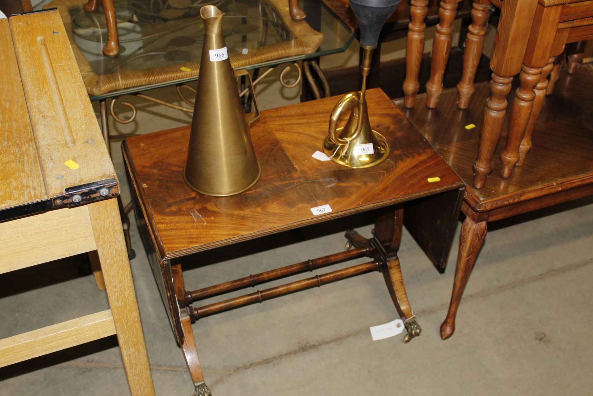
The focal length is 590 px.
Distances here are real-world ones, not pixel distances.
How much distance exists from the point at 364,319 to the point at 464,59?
0.95m

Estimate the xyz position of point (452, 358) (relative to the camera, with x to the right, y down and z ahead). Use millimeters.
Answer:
(522, 535, 1976)

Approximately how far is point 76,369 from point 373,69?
1636 millimetres

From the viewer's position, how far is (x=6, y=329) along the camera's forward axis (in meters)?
2.04

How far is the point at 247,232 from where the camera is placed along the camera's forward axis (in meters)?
1.45

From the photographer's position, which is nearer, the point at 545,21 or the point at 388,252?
the point at 545,21

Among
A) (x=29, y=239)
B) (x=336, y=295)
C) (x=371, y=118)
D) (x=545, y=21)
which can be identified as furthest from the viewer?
(x=336, y=295)

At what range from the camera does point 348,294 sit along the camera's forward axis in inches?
85.9

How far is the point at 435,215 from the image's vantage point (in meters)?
1.84

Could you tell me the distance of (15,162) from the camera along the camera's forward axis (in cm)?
122

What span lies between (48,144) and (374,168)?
0.84 metres

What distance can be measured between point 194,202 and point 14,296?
1035mm

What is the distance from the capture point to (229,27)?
2.09 metres

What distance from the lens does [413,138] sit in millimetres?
1761

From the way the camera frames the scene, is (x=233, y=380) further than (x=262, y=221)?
Yes

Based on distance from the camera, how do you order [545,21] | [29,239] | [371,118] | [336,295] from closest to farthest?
1. [29,239]
2. [545,21]
3. [371,118]
4. [336,295]

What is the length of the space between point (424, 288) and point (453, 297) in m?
0.26

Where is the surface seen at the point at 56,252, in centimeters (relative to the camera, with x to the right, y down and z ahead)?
(-52, 12, 128)

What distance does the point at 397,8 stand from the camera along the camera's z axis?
2.37m

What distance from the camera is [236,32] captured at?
81.5 inches

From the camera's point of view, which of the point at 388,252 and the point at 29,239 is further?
the point at 388,252

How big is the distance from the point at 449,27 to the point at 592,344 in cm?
118

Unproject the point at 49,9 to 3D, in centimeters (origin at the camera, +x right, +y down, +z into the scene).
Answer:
(-72, -55, 174)
